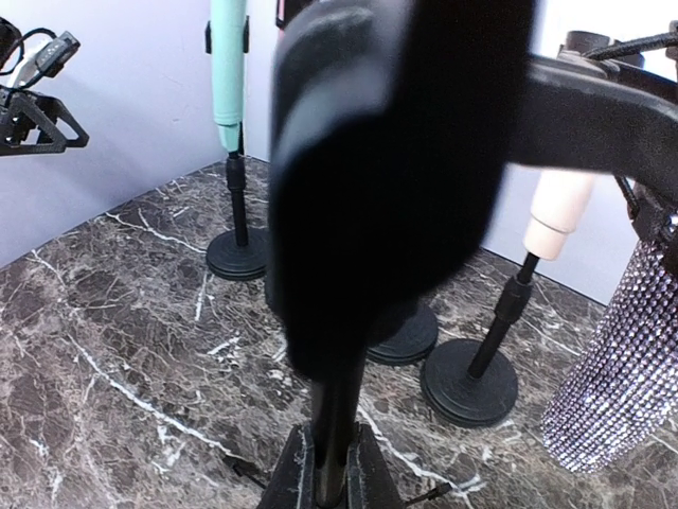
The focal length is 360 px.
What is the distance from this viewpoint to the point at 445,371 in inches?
13.53

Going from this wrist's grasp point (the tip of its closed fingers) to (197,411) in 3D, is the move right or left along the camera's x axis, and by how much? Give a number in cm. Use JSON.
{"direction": "left", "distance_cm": 12.7}

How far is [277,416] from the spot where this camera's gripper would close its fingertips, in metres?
0.25

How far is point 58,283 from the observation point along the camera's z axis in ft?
1.43

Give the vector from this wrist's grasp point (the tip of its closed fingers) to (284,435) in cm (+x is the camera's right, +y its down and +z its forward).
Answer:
(-4.1, 11.1, 20.8)

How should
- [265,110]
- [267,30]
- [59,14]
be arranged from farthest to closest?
[265,110]
[267,30]
[59,14]

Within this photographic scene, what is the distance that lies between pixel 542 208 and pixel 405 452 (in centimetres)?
23.9

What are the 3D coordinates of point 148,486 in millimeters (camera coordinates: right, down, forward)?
(-156, 200, 244)

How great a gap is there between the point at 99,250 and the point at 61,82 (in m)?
0.31

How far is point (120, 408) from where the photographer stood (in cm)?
30.1

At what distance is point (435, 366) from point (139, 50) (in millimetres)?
727

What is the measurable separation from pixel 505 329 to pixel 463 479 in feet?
0.46

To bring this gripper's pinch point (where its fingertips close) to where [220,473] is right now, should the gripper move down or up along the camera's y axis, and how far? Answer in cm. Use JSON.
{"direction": "down", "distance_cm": 13.6}

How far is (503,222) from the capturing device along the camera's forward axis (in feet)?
1.76

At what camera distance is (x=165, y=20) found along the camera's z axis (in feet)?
1.87

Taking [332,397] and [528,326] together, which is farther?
[528,326]

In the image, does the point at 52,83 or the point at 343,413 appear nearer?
the point at 343,413

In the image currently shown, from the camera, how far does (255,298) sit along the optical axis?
444 mm

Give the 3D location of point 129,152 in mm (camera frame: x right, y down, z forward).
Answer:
(-404, -209, 642)

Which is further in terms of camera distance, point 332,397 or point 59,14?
point 59,14

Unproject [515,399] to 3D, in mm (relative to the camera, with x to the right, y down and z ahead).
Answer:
(190, 147, 318)

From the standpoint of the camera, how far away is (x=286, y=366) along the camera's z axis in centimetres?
36.5

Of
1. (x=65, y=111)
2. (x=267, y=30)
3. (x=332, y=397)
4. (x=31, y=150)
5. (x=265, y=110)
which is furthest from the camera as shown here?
(x=265, y=110)

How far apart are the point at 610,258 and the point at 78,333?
749 millimetres

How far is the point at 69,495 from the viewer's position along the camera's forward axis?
0.715ft

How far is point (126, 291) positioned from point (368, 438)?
45.5 cm

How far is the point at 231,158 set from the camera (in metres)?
0.41
